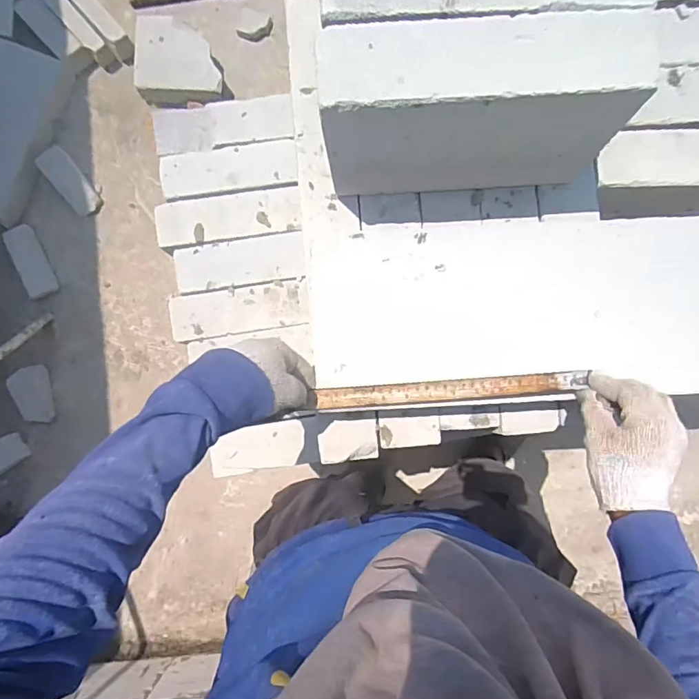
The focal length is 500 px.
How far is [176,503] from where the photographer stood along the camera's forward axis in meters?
1.376

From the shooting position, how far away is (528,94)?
1.429ft

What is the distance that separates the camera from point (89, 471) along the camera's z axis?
14.56 inches

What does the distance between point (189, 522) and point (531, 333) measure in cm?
116.5

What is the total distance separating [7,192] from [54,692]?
1407 mm

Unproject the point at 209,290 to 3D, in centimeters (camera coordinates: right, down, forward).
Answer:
(-22.6, -9.4, 83.7)

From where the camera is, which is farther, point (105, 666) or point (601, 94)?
point (105, 666)

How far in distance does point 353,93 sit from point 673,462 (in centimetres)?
44.0

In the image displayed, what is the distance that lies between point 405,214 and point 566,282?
215 mm

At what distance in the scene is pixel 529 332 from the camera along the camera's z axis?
53.9 centimetres

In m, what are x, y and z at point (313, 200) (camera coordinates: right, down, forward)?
(-0.043, -0.185, 0.643)

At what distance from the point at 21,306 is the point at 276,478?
0.808 m

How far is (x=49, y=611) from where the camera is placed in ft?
1.022

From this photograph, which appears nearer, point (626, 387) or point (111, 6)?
point (626, 387)

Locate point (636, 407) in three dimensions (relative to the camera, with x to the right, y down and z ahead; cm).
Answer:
(27.1, 5.5, 45.6)

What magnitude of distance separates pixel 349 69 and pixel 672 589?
0.517 meters

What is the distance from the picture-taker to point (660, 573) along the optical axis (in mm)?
402

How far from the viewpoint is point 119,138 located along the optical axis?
1432 millimetres

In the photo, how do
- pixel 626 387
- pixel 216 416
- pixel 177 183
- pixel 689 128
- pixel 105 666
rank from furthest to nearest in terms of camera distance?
pixel 105 666 > pixel 177 183 > pixel 689 128 > pixel 626 387 > pixel 216 416

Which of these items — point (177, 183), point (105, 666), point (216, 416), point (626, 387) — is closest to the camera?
point (216, 416)

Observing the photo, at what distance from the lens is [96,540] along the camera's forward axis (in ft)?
1.119

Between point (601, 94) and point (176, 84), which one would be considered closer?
point (601, 94)

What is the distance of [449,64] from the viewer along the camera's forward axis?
0.444m
